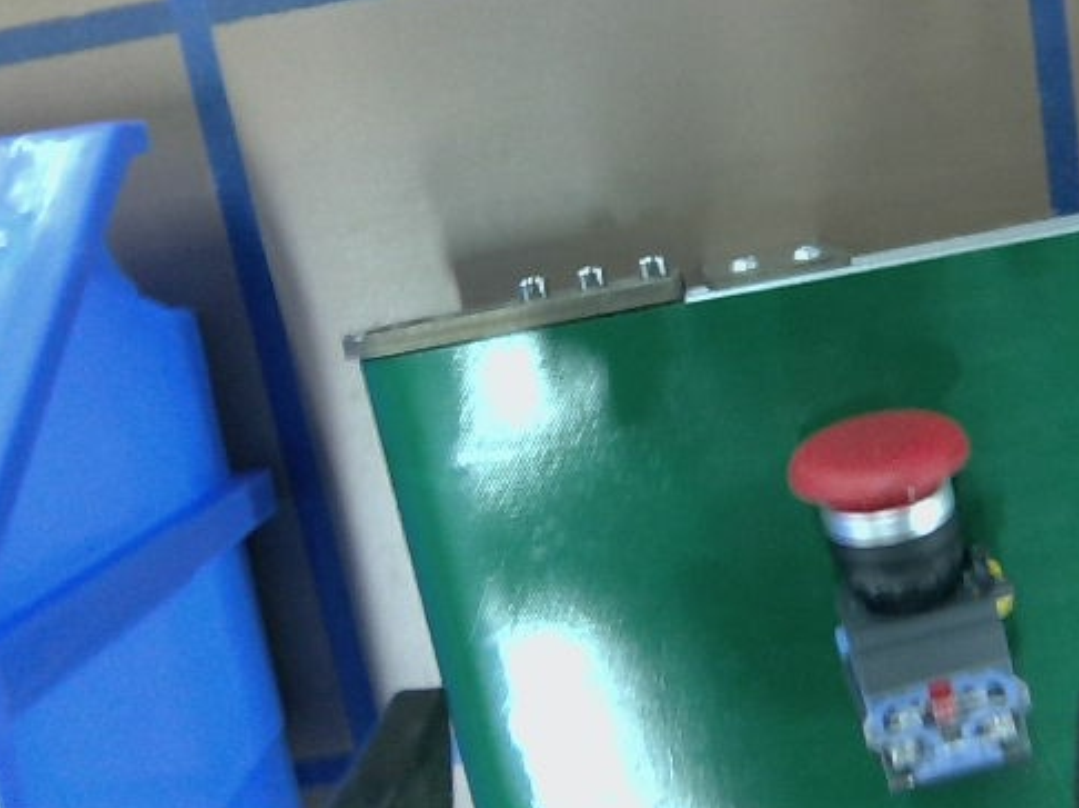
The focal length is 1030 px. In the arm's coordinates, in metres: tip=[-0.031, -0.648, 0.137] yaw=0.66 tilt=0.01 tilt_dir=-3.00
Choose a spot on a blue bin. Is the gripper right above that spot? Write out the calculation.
Blue bin: at (127, 702)
Going straight down, the gripper lands at: (751, 538)
Offset right in the picture ≈ -0.148 m
Offset up in the picture ≈ -0.033 m
Picture right, in the arm's axes = (cos(yaw), sin(yaw)) = (cos(0.66), sin(0.66)) = (0.790, 0.613)
Picture up, in the arm's axes = (-sin(yaw), cos(yaw)) = (-0.613, 0.790)
Move = offset right × picture right + offset up × picture up = -0.148 × (0.790, 0.613) + (-0.033) × (-0.613, 0.790) = (-0.097, -0.117) m
Goal = tip + move = (-0.031, -0.648) + (-0.097, -0.117) = (-0.128, -0.765) m
Length of the move = √((-0.097)² + (-0.117)²) = 0.152 m
Lined up (within 0.02 m)? 0.152 ≥ 0.02, so no
